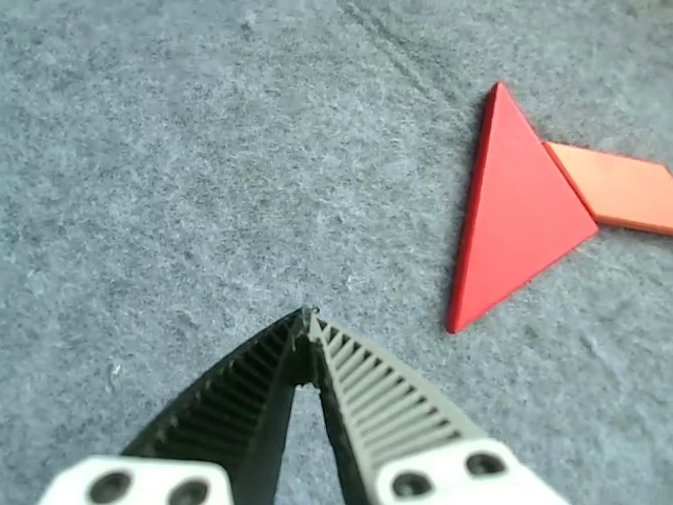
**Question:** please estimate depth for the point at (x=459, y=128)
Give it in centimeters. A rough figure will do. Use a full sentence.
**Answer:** The photo places the point at (x=459, y=128) at a depth of 18 cm.

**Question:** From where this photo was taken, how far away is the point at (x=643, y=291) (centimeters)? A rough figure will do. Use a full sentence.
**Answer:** Relative to the camera, the point at (x=643, y=291) sits at a depth of 18 cm.

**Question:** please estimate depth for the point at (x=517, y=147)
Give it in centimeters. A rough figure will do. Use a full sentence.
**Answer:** In this image, the depth of the point at (x=517, y=147) is roughly 17 cm.

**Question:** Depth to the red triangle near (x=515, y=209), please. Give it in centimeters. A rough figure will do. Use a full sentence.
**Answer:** Measured from the camera, the red triangle near (x=515, y=209) is 17 cm away.

